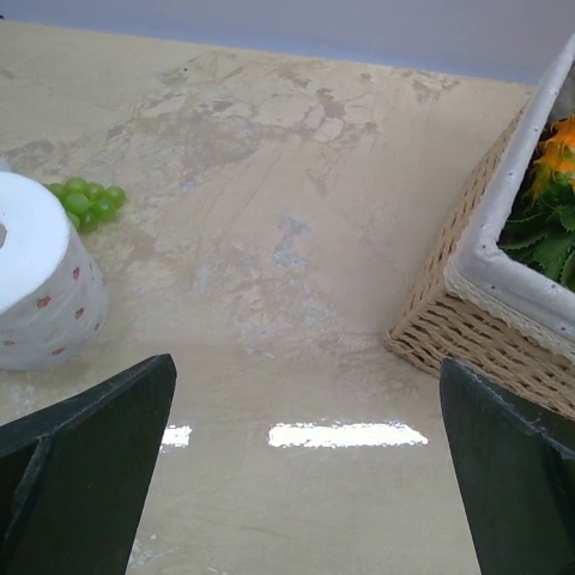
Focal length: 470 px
**Question:** Is the gripper to the left of the wicker basket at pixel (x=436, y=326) in the image?
A) Yes
B) No
**Answer:** A

**Question:** How far should the hand move laterally to line up with the bare white paper towel roll?
A) left 175 mm
B) right 175 mm
**Answer:** A

**Question:** Measured only along the gripper's pointing direction, how far away from the fingertips is the wicker basket?
A) 137 mm
B) 75 mm
**Answer:** A

**Question:** fingertips to the bare white paper towel roll, forward component along the tool axis only?
A) 66 mm
B) 105 mm
**Answer:** B

